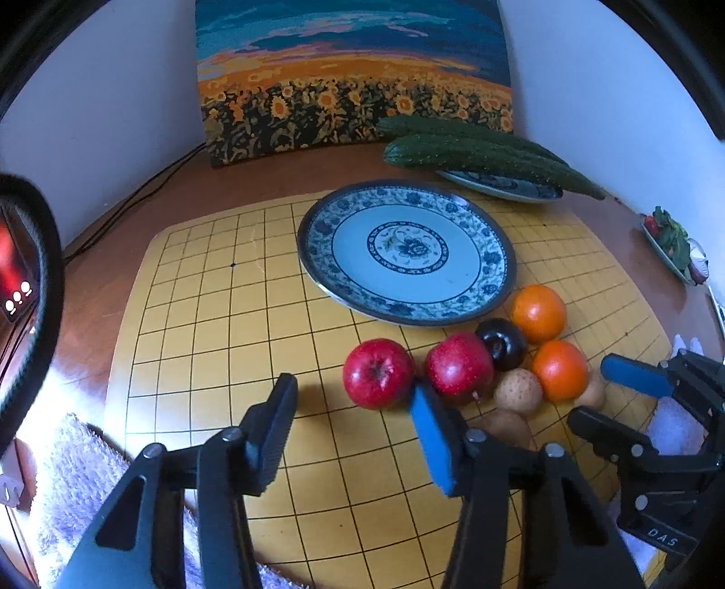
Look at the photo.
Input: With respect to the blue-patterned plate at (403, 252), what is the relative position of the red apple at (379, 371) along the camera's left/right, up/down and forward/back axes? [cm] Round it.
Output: 2 left / 6 down / 7 back
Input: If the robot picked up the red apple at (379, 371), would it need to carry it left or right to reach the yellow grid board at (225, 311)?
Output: left
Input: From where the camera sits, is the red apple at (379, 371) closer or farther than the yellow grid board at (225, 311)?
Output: closer
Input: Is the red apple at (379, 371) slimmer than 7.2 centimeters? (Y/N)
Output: Y.
